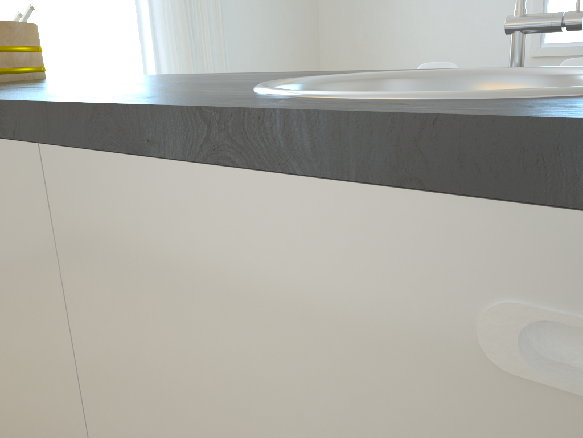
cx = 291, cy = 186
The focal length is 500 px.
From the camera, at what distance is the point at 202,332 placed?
1.32ft

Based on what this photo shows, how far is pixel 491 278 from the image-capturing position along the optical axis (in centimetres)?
25

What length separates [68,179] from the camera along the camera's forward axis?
471 mm

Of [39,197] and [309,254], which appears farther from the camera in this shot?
[39,197]

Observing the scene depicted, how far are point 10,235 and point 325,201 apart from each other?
433mm

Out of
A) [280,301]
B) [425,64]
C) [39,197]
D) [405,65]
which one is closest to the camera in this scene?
[280,301]

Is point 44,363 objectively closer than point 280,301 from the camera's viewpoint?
No

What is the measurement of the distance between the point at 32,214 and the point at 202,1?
127 inches

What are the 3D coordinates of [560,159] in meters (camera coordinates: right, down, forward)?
(0.12, -0.01, 0.22)

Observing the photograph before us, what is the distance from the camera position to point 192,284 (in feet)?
1.31

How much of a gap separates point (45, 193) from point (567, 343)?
0.46 meters

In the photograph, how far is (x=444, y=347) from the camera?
28cm

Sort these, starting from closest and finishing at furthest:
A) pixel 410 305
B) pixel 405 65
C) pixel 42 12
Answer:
pixel 410 305 < pixel 42 12 < pixel 405 65

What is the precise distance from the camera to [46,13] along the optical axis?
9.13 ft

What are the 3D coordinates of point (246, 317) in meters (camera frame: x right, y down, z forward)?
(-0.03, 0.10, 0.37)

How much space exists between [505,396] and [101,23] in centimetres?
326

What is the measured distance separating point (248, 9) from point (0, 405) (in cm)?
367

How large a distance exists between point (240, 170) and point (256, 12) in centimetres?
397

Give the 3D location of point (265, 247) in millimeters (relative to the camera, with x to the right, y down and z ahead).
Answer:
(-18, 41, 342)

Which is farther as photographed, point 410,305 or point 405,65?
point 405,65

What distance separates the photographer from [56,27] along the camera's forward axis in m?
2.84

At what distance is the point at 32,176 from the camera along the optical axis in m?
0.51

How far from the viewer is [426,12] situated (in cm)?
418
